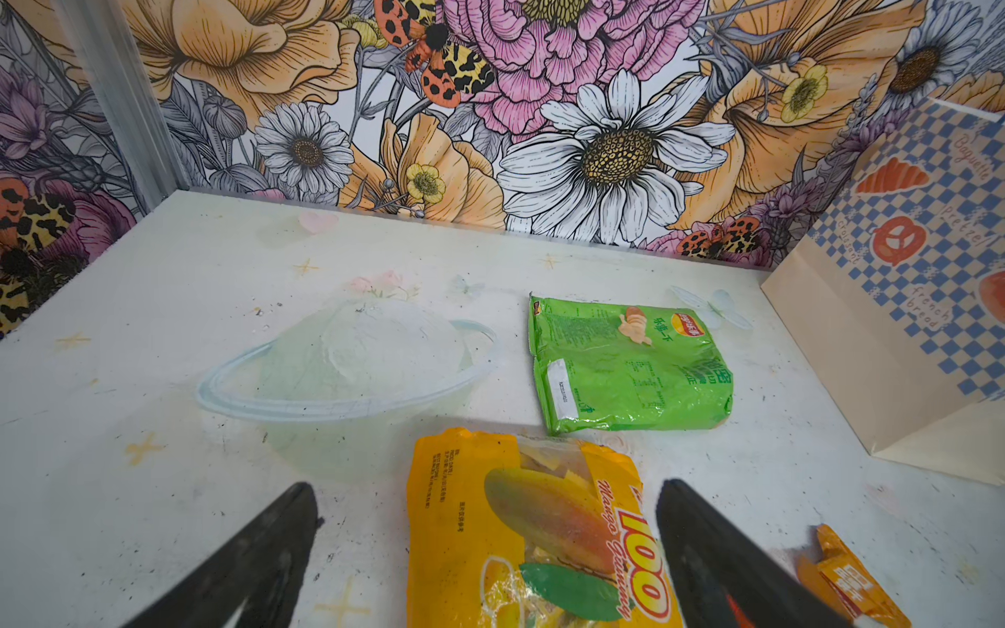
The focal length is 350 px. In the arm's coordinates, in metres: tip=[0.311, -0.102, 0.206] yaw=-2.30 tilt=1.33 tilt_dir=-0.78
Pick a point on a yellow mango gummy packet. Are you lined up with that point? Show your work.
Yellow mango gummy packet: at (535, 550)
Going straight down, the gripper lands: below the image
Error right in the image: about 0.053 m
Error up in the image: about 0.029 m
Image right, in the arm's axes = (cos(yaw), sin(yaw)) = (cos(-2.30), sin(-2.30)) = (-0.666, -0.746)
Image up, in the arm's axes = (-sin(yaw), cos(yaw)) = (0.746, -0.666)
Move = error right * image right + error up * image up = 0.053 * (-0.666, -0.746) + 0.029 * (0.746, -0.666) = (-0.014, -0.059) m
Target = tip + move = (0.311, -0.102) + (-0.014, -0.059) = (0.297, -0.161) m
Length of the move = sqrt((-0.014)^2 + (-0.059)^2) = 0.061 m
Lined up (within 0.02 m)? 0.061 >= 0.02, so no
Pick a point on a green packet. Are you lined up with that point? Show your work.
Green packet: at (629, 367)
Going straight down, the gripper lands: below the image
Error right in the image: about 0.181 m
Error up in the image: about 0.194 m
Image right, in the arm's axes = (cos(yaw), sin(yaw)) = (cos(-2.30), sin(-2.30)) = (-0.666, -0.746)
Image up, in the arm's axes = (-sin(yaw), cos(yaw)) = (0.746, -0.666)
Move = error right * image right + error up * image up = 0.181 * (-0.666, -0.746) + 0.194 * (0.746, -0.666) = (0.024, -0.264) m
Target = tip + move = (0.311, -0.102) + (0.024, -0.264) = (0.335, -0.366) m
Length of the move = sqrt(0.024^2 + (-0.264)^2) = 0.265 m
Lined up (within 0.02 m)? 0.265 >= 0.02, so no
